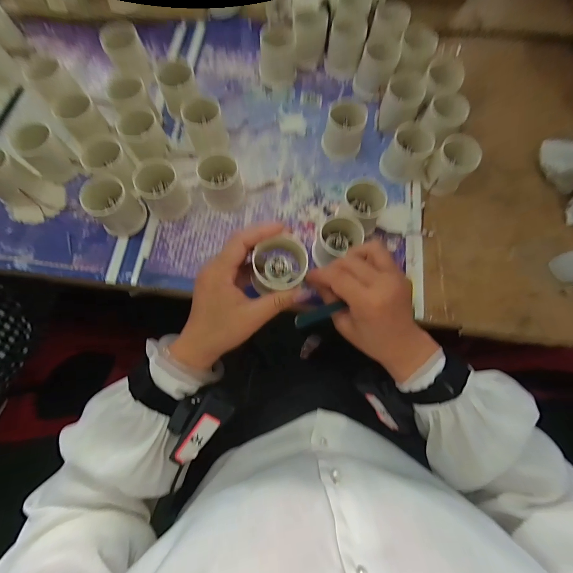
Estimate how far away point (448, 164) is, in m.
0.348
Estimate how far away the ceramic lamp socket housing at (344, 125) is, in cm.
38.5
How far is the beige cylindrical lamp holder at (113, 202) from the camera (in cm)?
35.0
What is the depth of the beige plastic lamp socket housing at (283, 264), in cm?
27.3
